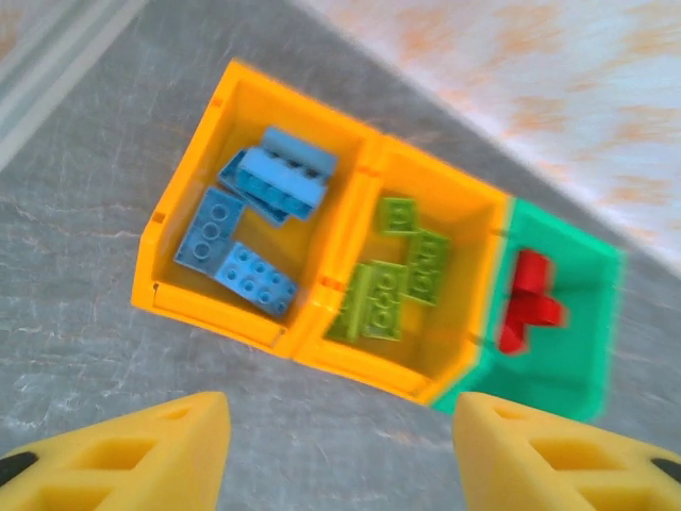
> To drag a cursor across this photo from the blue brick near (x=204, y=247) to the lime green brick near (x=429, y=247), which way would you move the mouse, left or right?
right
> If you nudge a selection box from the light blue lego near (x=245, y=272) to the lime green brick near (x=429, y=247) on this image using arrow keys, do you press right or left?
right
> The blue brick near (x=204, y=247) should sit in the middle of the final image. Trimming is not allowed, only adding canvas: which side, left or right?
left
